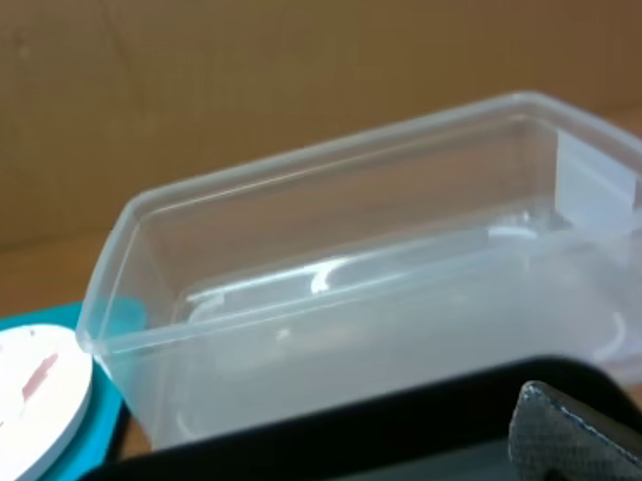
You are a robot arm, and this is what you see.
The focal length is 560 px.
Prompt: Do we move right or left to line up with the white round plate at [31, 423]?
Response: For the white round plate at [31, 423], it's left.

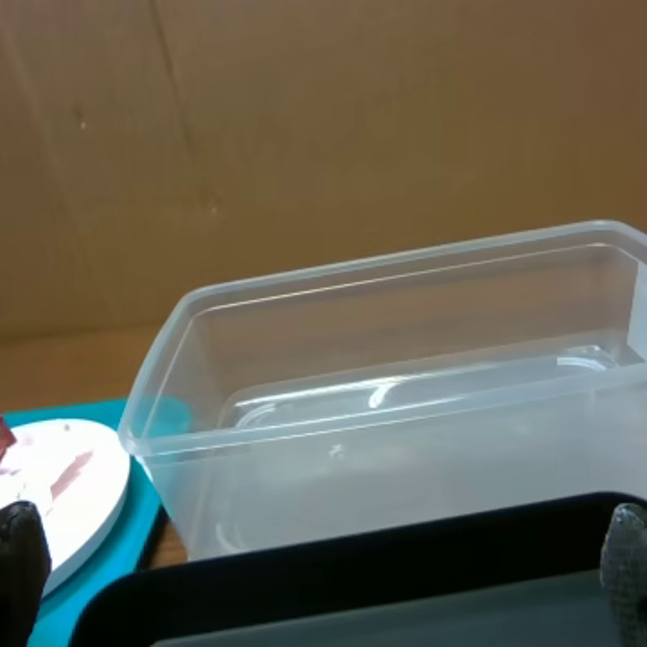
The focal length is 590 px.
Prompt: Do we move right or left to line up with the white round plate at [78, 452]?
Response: For the white round plate at [78, 452], it's left.

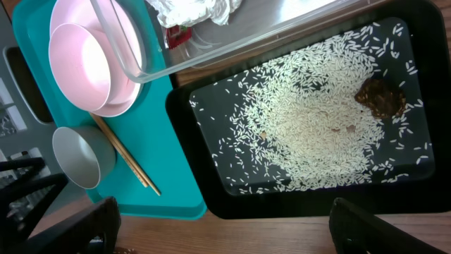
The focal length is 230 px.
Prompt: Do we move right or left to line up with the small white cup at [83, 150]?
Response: For the small white cup at [83, 150], it's left.

